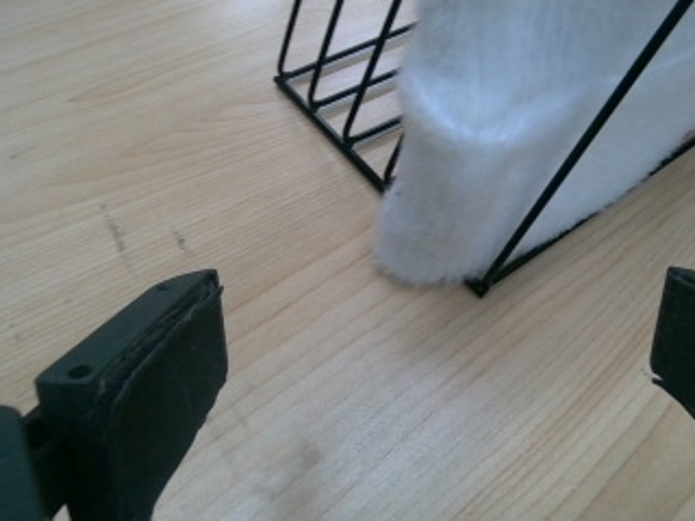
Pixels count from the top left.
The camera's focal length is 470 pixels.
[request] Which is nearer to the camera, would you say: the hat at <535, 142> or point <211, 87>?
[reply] The hat at <535, 142>
